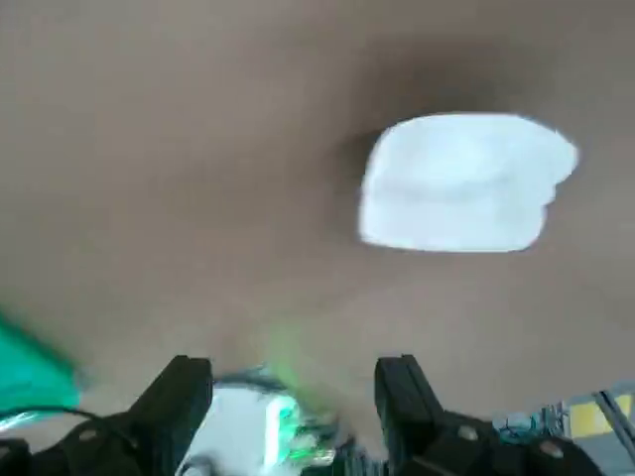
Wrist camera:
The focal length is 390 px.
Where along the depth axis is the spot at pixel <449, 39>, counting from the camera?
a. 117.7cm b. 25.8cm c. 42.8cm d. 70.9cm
b. 25.8cm
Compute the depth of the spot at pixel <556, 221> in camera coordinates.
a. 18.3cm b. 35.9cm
b. 35.9cm
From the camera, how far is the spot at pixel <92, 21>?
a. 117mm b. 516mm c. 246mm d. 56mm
c. 246mm
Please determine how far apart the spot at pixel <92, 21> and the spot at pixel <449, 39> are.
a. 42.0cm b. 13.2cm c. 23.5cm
c. 23.5cm
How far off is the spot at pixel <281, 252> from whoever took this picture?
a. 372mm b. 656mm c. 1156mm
a. 372mm
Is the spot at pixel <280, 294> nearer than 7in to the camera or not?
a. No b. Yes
a. No
